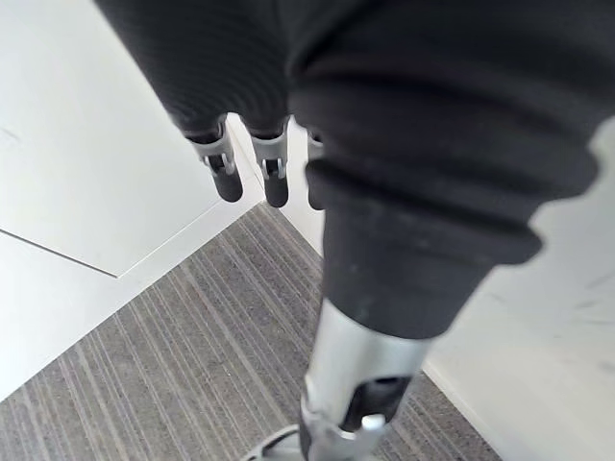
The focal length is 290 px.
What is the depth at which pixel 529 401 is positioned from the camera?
11.51 inches

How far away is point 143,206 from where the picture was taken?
19.72 inches

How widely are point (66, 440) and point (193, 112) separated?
0.784 m

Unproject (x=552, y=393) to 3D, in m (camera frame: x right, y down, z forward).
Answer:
(0.200, 0.132, 0.247)

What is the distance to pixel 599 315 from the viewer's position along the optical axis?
0.497ft

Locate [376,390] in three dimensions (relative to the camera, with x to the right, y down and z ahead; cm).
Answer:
(1.5, 3.9, 7.4)

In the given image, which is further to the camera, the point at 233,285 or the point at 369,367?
the point at 233,285

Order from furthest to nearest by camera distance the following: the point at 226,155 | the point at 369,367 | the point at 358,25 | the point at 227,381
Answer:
the point at 227,381, the point at 226,155, the point at 369,367, the point at 358,25

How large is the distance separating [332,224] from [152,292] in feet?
2.318

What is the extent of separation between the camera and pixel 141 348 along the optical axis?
60.9cm

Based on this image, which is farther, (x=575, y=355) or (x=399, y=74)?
(x=575, y=355)

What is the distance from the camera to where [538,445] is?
13.70 inches

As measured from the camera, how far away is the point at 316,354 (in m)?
0.081

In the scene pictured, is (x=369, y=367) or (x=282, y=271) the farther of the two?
(x=282, y=271)

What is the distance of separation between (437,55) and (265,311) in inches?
23.77

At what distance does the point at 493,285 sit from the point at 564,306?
4.6 centimetres

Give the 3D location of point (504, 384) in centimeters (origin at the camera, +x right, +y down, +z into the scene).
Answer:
(19.9, 15.6, 31.1)

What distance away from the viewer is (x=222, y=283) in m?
0.641

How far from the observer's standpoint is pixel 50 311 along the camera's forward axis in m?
0.545

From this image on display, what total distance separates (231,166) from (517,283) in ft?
0.615

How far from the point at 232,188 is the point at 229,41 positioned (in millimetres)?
118

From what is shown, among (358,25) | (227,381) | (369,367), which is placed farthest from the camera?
(227,381)

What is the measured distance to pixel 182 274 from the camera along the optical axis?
0.661 m
